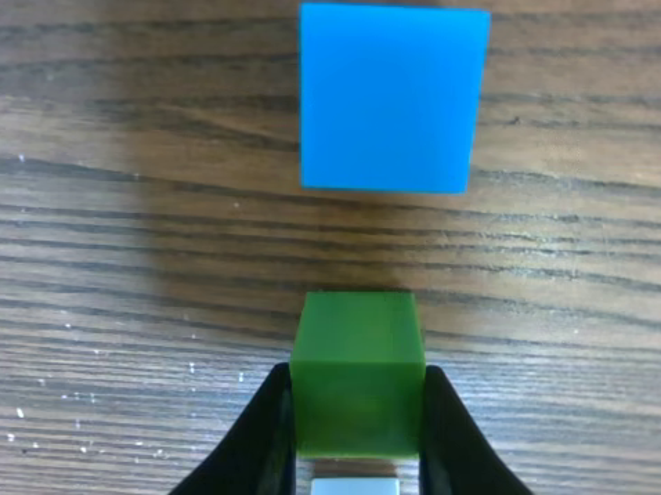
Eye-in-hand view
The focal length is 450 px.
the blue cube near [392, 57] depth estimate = 6 cm.
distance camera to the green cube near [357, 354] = 9 cm.
